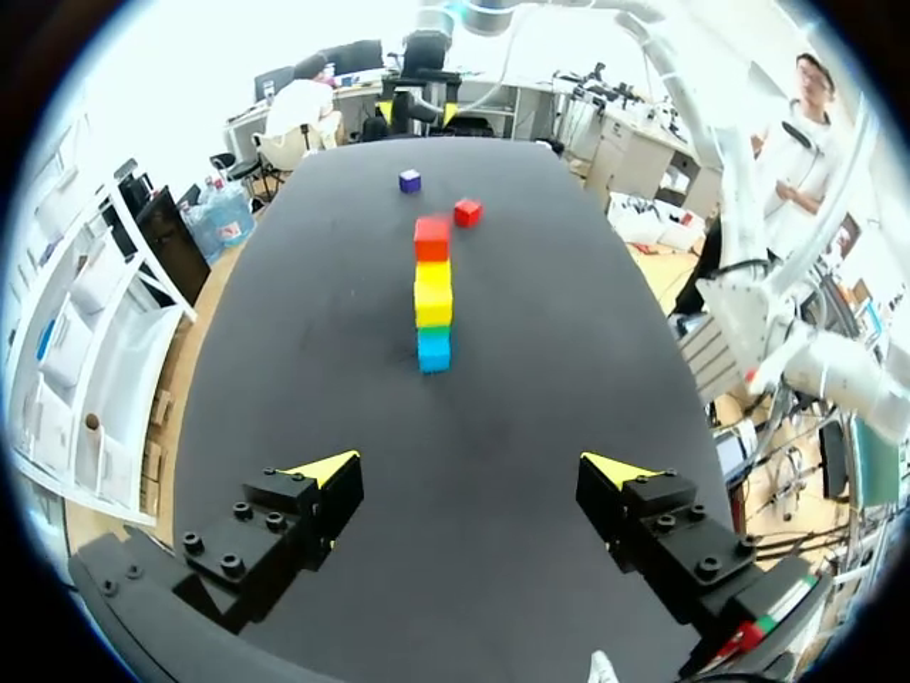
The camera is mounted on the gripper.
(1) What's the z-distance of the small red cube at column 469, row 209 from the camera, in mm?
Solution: 428
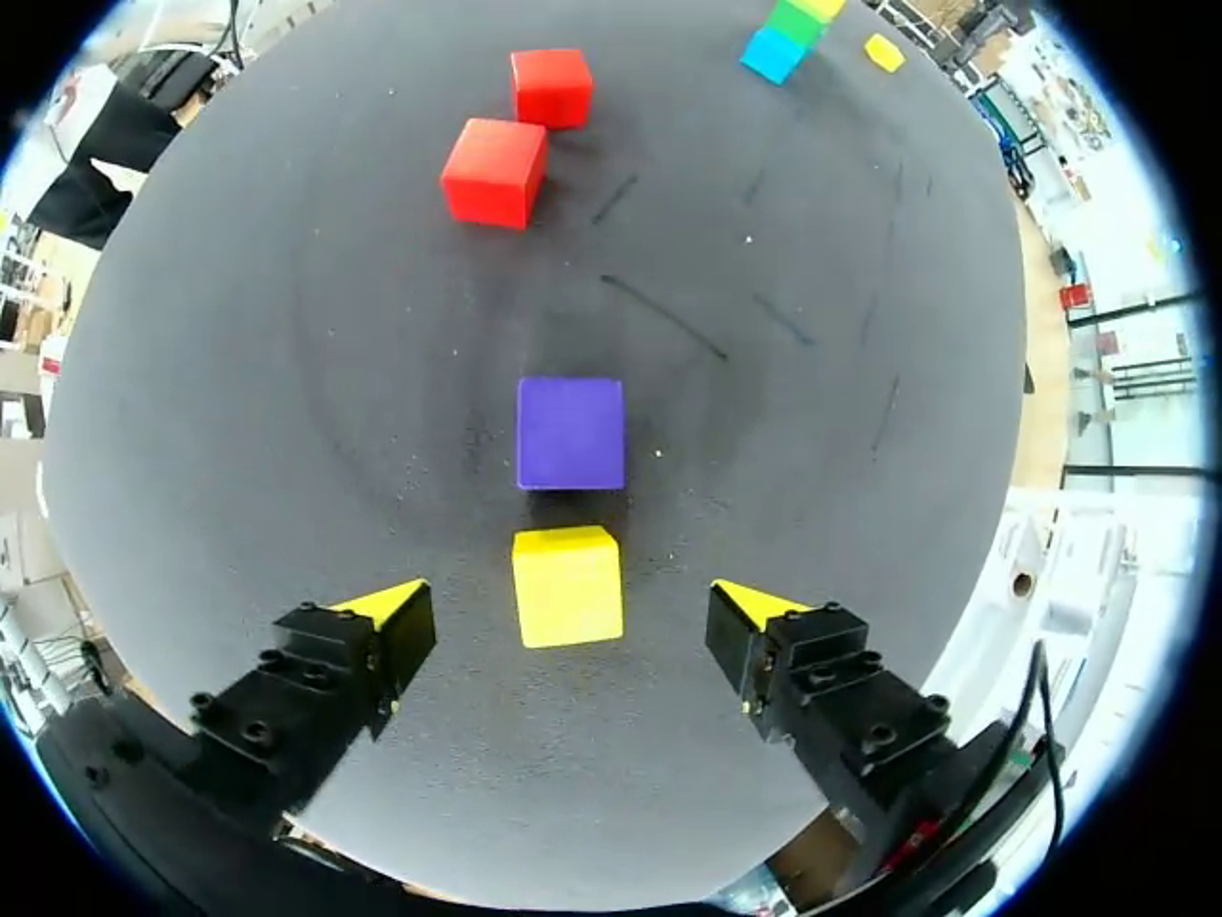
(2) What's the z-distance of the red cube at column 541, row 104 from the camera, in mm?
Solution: 120
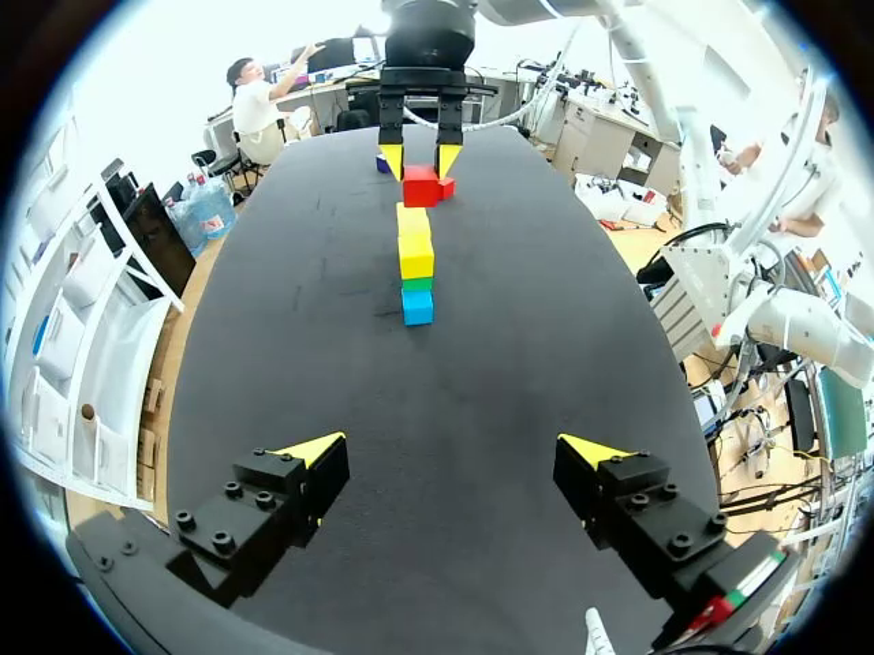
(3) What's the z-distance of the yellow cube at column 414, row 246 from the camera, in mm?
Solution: 258
